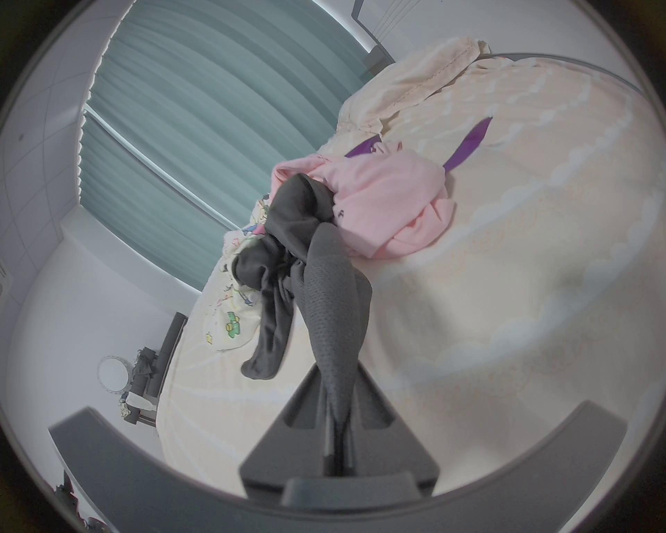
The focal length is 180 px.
<question>Can you tell me whether the spot at pixel (409, 180) or the spot at pixel (245, 256) is closer to the camera? Tell me briefly.</question>
<answer>The spot at pixel (409, 180) is nearer the lens.</answer>
<question>What's the distance to the spot at pixel (442, 416) from the camera position? A rough figure will do. Tell me briefly.</question>
<answer>7 cm.</answer>
<question>How much deeper does the spot at pixel (172, 277) sit in the image than the spot at pixel (285, 265)? A rough figure will do. Tell me briefly.</question>
<answer>That's about 194 cm.</answer>
<question>What distance separates the spot at pixel (285, 265) from the spot at pixel (442, 416)? A rough figure will do. Tell me briefly.</question>
<answer>Looks like 20 cm.</answer>
